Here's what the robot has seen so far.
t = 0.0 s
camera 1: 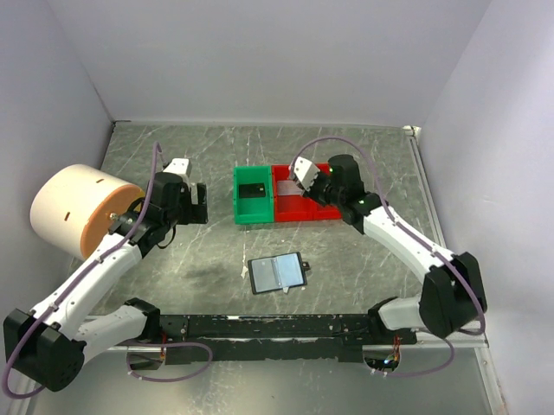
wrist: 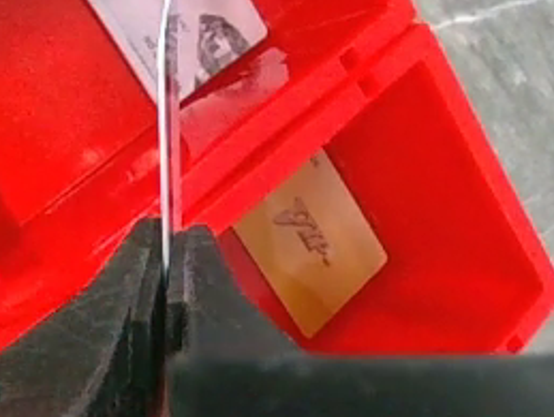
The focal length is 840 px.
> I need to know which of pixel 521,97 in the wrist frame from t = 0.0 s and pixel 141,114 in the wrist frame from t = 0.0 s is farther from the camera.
pixel 521,97 in the wrist frame from t = 0.0 s
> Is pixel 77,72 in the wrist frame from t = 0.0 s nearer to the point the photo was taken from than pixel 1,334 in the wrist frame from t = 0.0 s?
No.
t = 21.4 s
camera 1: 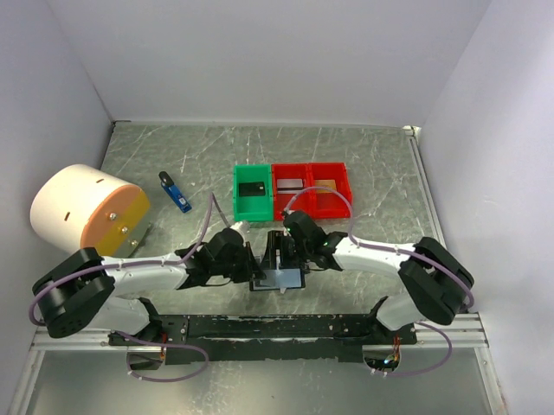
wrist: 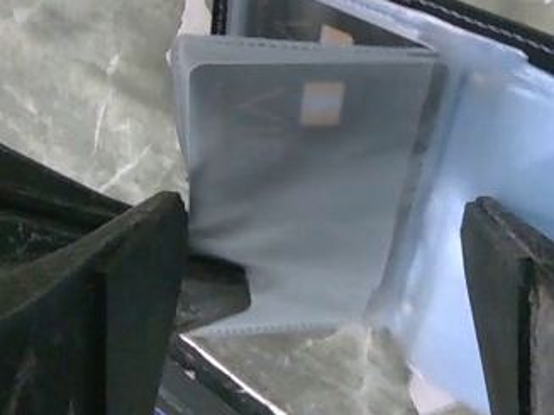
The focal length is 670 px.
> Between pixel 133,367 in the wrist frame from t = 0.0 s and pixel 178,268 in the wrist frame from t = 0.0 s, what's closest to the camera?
pixel 133,367 in the wrist frame from t = 0.0 s
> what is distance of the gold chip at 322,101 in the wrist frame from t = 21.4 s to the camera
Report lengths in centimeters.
13.9
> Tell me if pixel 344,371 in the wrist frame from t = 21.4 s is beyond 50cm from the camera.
No.
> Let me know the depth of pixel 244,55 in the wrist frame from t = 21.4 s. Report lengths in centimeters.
12.7
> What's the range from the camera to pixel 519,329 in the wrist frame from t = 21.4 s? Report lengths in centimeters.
10.1
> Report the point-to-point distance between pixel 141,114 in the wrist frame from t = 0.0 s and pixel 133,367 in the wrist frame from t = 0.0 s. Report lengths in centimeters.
23.7
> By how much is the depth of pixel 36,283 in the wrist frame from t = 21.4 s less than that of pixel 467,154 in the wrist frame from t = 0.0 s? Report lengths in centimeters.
20.4
